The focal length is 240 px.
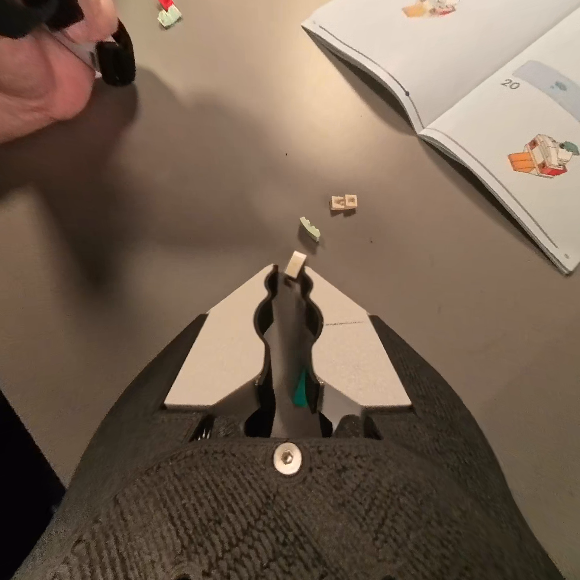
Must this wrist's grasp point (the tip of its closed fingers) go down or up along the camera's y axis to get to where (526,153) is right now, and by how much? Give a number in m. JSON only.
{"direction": "up", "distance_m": 0.071}

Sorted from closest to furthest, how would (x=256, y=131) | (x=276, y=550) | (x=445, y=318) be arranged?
(x=276, y=550)
(x=445, y=318)
(x=256, y=131)

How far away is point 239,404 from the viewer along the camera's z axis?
6.7 centimetres

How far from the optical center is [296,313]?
0.15 meters

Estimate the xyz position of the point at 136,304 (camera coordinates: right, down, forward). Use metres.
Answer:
(-0.100, 0.010, 0.159)

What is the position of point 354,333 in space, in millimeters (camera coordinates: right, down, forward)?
(23, 15, 87)

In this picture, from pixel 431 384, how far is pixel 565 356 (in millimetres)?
138

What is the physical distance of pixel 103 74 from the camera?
0.545 ft

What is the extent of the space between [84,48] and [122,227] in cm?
11.5

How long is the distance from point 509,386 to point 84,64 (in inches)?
13.48

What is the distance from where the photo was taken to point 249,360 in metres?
0.08

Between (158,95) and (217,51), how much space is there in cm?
5.6

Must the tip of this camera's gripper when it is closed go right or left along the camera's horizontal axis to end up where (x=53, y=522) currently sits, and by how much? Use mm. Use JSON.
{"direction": "left", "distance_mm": 44}

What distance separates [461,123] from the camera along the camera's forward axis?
0.16m

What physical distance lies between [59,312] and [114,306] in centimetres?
3.8

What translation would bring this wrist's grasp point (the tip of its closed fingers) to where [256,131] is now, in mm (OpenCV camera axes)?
(-24, -99, 20)

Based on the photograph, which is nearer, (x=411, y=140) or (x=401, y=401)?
(x=401, y=401)

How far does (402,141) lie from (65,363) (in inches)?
10.47

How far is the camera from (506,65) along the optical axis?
0.17 meters

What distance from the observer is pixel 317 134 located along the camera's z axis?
17.0 centimetres

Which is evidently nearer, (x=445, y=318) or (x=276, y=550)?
(x=276, y=550)

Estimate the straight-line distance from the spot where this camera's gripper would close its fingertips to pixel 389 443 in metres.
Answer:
0.11

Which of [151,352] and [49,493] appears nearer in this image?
[151,352]

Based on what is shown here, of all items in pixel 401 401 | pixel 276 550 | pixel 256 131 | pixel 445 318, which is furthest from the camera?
pixel 256 131

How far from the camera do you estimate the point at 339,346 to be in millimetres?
82

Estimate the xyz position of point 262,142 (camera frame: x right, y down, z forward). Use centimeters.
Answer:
(-1.9, -10.4, 17.2)

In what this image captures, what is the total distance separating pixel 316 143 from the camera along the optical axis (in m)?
0.17
